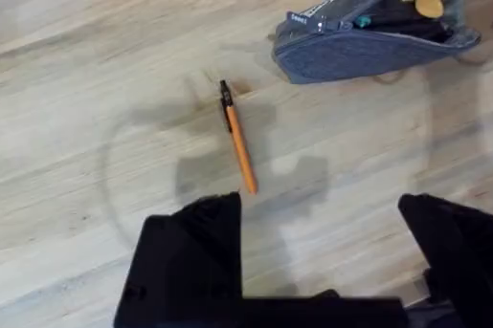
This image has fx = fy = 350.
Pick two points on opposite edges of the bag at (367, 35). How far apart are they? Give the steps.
True span ≈ 24.0 cm
Endpoints: (273, 48), (464, 23)
Apparent span = √((464 − 273)² + (48 − 23)²) = 193 px
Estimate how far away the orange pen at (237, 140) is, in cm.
43.6
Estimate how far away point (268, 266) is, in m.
0.47
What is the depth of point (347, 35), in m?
0.36
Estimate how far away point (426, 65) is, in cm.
46.5
